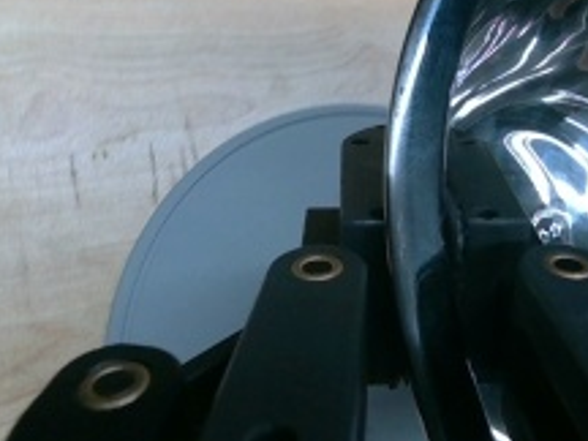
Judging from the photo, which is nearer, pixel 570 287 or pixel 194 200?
pixel 570 287

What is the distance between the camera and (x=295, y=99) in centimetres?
19.3

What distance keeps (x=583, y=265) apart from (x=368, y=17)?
157 millimetres

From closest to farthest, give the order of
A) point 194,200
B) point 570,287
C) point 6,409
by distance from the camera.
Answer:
point 570,287, point 6,409, point 194,200

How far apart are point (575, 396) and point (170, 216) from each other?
0.130 m

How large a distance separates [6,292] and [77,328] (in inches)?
0.75

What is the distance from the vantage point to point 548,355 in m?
0.065

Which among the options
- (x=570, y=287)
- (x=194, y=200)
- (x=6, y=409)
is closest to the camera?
(x=570, y=287)

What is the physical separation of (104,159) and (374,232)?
108mm

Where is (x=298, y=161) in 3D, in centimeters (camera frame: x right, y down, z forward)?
(0.2, -1.8, 18.3)

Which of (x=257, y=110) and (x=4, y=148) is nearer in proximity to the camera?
(x=4, y=148)

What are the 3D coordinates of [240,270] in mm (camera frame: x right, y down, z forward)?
(-14, 14, 171)

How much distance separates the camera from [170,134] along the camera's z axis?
0.588 ft

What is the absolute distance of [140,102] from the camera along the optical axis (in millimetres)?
180

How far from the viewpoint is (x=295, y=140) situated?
7.29 inches

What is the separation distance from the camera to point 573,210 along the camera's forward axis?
15.6 centimetres

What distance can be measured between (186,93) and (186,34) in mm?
21

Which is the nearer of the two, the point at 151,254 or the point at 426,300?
the point at 426,300

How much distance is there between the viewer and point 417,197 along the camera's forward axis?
0.273 ft

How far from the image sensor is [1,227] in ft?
0.531

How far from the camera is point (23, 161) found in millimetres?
167

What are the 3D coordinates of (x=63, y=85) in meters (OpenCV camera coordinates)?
(-0.064, -0.038, 0.176)
